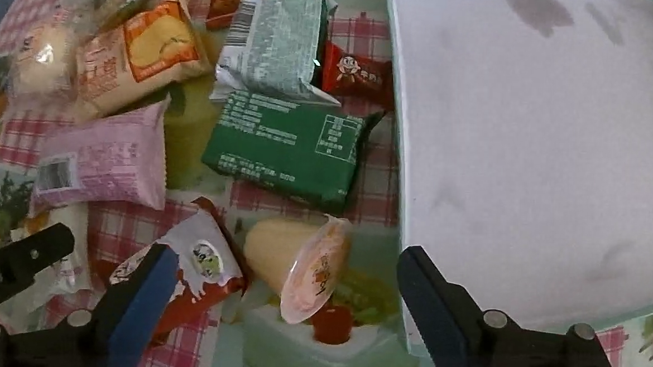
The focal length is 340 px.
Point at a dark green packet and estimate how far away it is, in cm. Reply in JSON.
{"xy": [298, 150], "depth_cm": 15.2}
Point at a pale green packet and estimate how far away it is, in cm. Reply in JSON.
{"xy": [273, 49], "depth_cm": 16.7}
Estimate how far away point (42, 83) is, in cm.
20.5
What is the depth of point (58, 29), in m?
0.20
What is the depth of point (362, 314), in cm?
14.6
